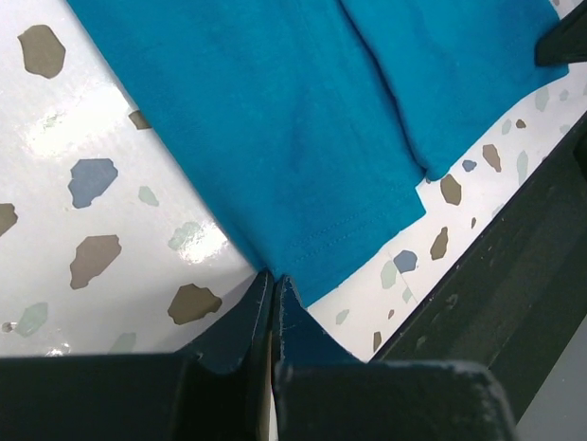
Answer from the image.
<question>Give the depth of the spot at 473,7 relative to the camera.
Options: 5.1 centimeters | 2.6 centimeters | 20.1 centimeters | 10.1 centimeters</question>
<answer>20.1 centimeters</answer>
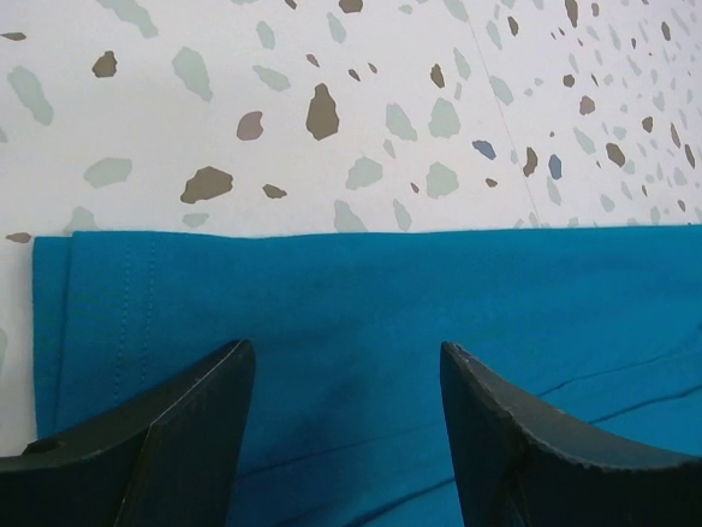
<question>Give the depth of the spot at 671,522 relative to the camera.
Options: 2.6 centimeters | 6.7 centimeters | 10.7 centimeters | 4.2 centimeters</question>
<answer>4.2 centimeters</answer>
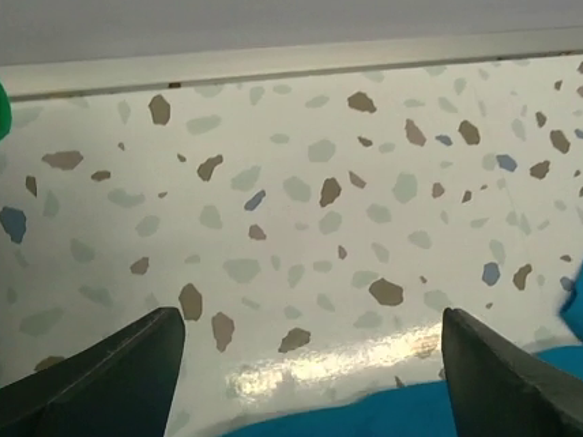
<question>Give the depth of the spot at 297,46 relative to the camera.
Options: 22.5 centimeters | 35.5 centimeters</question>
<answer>35.5 centimeters</answer>
